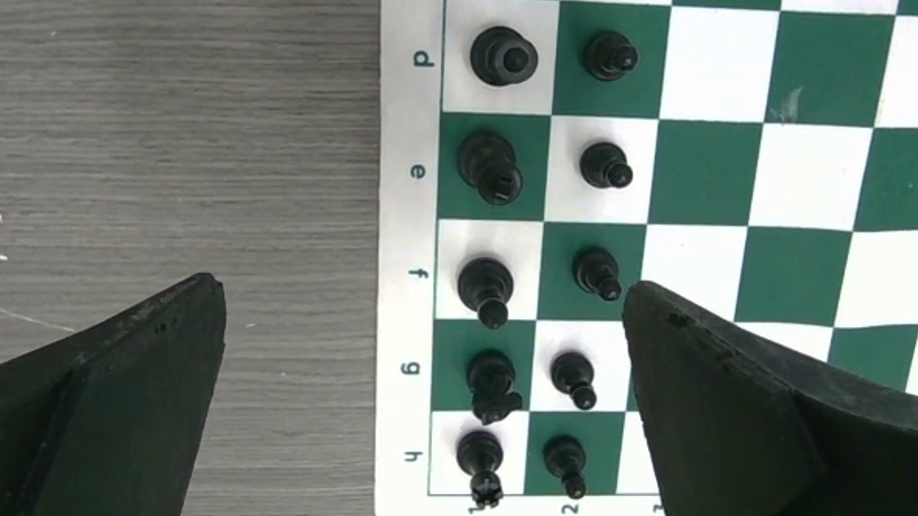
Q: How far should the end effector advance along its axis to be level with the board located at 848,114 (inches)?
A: 4 in
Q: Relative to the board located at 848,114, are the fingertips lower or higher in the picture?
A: Lower
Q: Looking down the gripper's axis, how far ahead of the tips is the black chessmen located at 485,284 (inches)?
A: 2 in
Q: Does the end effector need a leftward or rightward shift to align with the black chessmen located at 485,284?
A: Right
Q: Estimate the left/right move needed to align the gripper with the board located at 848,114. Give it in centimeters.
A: 15 cm right
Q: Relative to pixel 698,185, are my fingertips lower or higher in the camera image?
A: Lower
